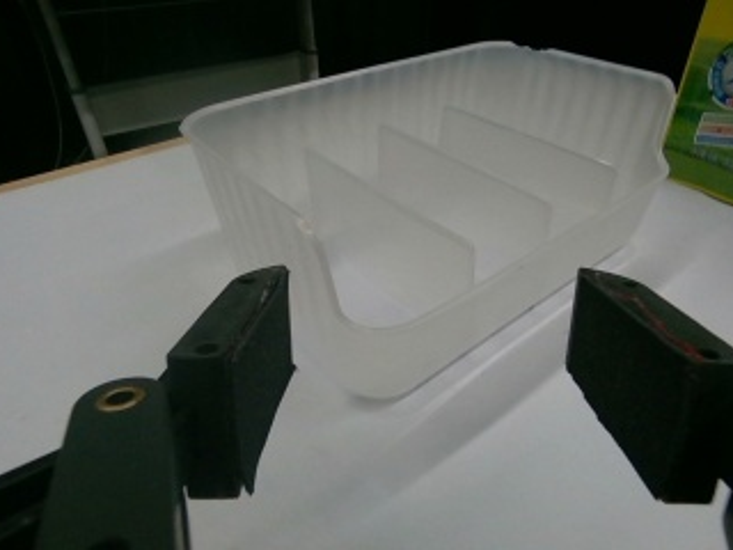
The surface at column 431, row 186 appears at a camera distance of eleven inches.
distance from the surface at column 431, row 186 to the surface at column 422, row 305 is roughly three inches
The surface at column 493, row 191 lies at roughly ten inches from the camera.
Looking at the surface at column 422, row 305 and the surface at column 628, row 166, the one further back is the surface at column 628, row 166.
The actual distance between the surface at column 138, row 365 and the surface at column 708, row 409 is close to nine inches.
Relative to the camera, the surface at column 138, row 365 sits at a depth of nine inches.
The distance between the camera and the surface at column 328, row 111 comes out to eleven inches.
